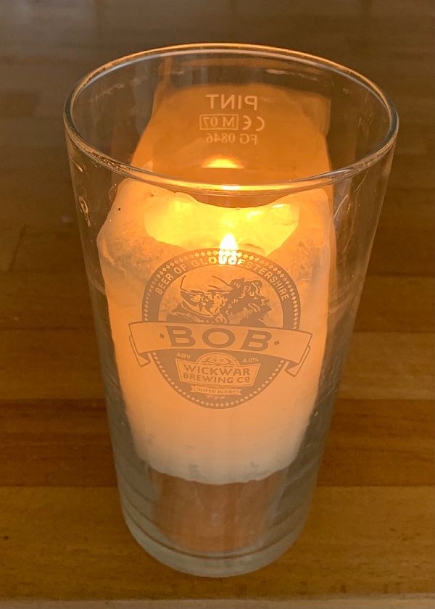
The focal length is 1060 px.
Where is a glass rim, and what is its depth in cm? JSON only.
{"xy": [231, 188], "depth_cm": 25.9}
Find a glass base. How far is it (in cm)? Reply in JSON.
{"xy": [202, 560], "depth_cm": 33.8}
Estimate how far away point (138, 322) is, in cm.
29.0
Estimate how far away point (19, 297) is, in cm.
42.8
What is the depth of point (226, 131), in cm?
35.6
